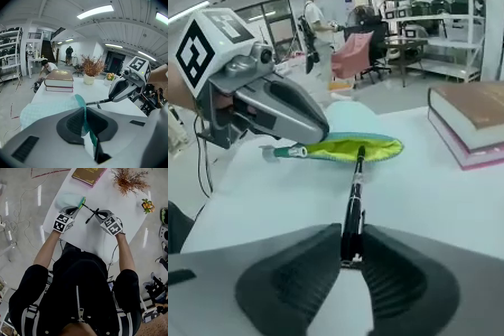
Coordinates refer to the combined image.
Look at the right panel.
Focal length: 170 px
Q: Guess how far the spot at (487, 18) is from the lens. Give it in mm. Digits only.
A: 1198
Q: Give the depth of the spot at (275, 101) relative to the camera. Give it in mm. Digits only.
A: 168
Q: Depth of the spot at (310, 190) from the viewer in mm? Digits only.
A: 271
Q: Which object lies further away from the lens, the spot at (430, 16) or the spot at (334, 9)?
A: spot at (334, 9)
Q: The spot at (292, 9) is how far from the camera in mm? Digits only.
A: 3786
Q: distance the spot at (292, 9) and the spot at (334, 9)
Give it in mm. Digits only.
A: 1330
Q: Less than 64 mm between the lens and the spot at (241, 66)? Write 1 for yes and 0 for no.
A: 0
